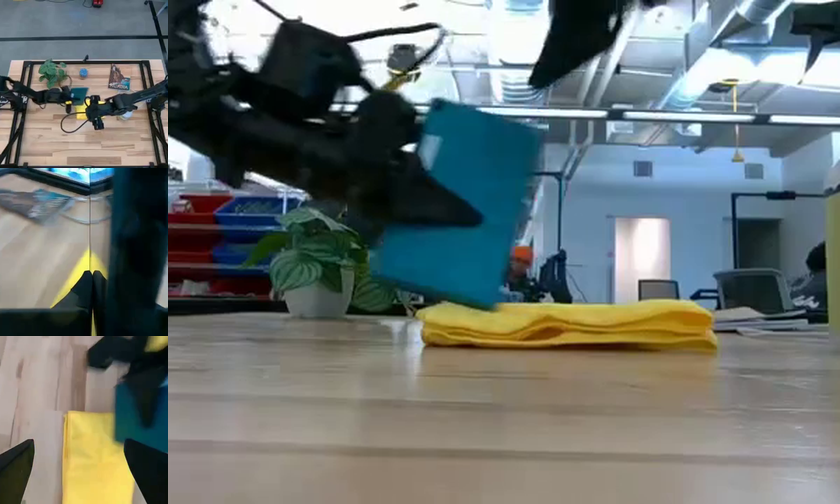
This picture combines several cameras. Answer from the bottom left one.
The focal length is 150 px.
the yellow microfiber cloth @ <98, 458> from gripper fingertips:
0.17 metres
